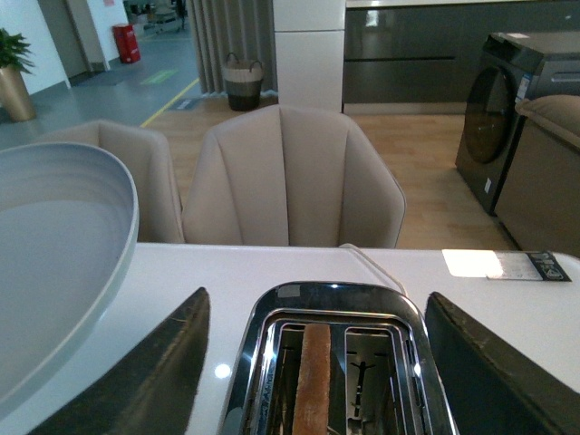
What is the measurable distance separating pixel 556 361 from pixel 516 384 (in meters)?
0.543

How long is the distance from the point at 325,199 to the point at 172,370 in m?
0.801

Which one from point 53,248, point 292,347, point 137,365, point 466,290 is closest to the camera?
point 137,365

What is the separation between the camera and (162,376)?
0.071m

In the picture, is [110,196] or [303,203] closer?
[110,196]

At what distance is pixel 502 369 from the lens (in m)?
0.070

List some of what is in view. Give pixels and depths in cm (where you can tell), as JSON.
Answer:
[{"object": "bread", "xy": [315, 380], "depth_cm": 20.6}, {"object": "dark washer", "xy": [507, 101]}, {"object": "plate", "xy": [54, 262], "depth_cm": 20.9}, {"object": "beige chair", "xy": [290, 172], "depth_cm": 85.7}, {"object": "table", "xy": [199, 262]}, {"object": "chrome toaster", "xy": [336, 303], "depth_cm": 30.9}]

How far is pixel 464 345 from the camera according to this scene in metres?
0.080

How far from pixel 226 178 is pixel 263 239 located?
0.577ft

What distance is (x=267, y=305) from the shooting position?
313mm

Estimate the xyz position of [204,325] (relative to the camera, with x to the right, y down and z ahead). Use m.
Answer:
(-0.023, 0.028, 0.097)

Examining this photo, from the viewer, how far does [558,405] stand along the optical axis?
0.062m

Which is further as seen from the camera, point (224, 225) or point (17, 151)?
point (224, 225)

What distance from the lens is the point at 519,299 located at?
566mm

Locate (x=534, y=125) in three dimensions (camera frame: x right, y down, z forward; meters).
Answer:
(1.067, -0.420, 1.560)

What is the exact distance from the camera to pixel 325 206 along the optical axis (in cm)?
87.0

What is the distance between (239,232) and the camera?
857 millimetres

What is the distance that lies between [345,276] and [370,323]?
33.4 cm
